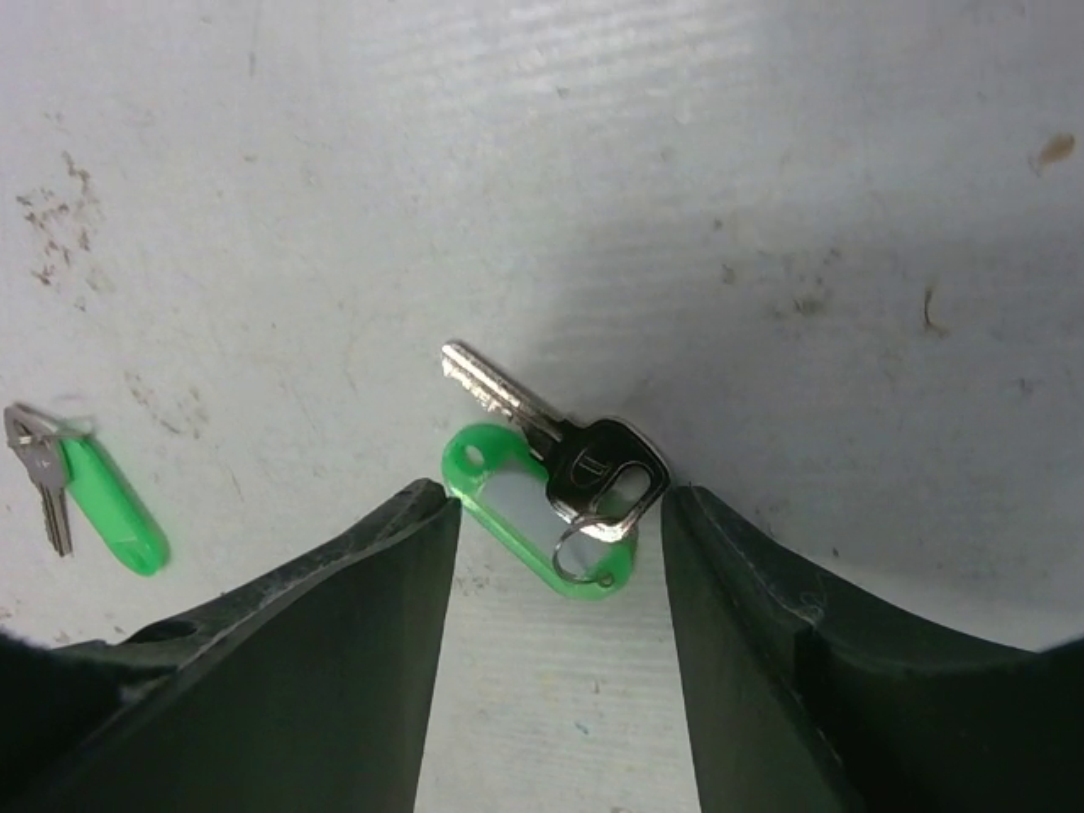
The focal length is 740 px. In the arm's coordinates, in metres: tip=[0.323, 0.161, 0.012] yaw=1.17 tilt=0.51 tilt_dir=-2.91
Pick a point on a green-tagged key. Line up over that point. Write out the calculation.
Green-tagged key: pixel (590, 463)
Going straight down, the gripper lands at: (562, 487)
Error right in the picture ≈ 0.005 m
Error up in the picture ≈ 0.006 m
Picture right, in the arm's axes = (cos(yaw), sin(yaw)) = (cos(1.17), sin(1.17)) = (0.390, 0.921)
Picture up, in the arm's axes = (-sin(yaw), cos(yaw)) = (-0.921, 0.390)
Move = error right · picture right + error up · picture up = 0.005 · (0.390, 0.921) + 0.006 · (-0.921, 0.390) = (-0.004, 0.007) m
Target = tip + move = (0.323, 0.161) + (-0.004, 0.007) = (0.319, 0.168) m
Length of the move = √((-0.004)² + 0.007²) = 0.008 m
Lined up before moving (within 0.02 m)? 0.008 < 0.02, so yes
